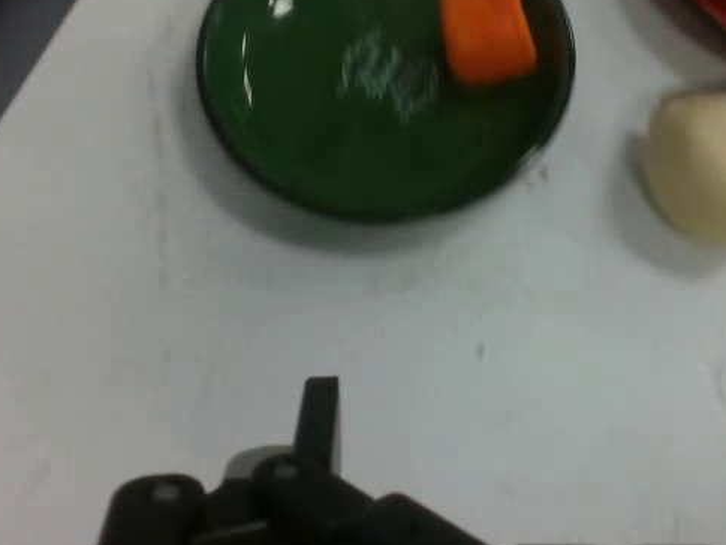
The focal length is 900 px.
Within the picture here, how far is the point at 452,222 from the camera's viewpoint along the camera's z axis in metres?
0.51

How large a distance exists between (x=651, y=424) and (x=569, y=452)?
0.05 meters

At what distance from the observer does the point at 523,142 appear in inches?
19.95

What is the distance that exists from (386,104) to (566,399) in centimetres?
20.1

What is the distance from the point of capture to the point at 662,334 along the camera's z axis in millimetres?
484

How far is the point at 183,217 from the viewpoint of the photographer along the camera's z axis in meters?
0.52

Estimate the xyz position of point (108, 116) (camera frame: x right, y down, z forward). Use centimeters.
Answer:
(-15.3, -9.4, 54.8)

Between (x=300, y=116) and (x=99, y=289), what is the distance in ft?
0.50

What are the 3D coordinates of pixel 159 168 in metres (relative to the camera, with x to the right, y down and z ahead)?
(-0.119, -0.061, 0.533)

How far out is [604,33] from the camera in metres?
0.56

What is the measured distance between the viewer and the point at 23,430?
478 mm

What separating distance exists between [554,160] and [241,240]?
0.19 meters

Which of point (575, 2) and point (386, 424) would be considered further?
point (575, 2)

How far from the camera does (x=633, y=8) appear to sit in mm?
565

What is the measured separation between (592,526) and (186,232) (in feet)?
0.88

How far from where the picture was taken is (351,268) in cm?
50.5

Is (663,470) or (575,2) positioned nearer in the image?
(663,470)

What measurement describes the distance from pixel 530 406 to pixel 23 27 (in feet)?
1.28

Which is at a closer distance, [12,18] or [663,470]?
[663,470]

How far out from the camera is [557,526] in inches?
17.65

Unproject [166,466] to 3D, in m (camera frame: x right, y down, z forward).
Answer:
(-0.099, 0.098, 0.466)
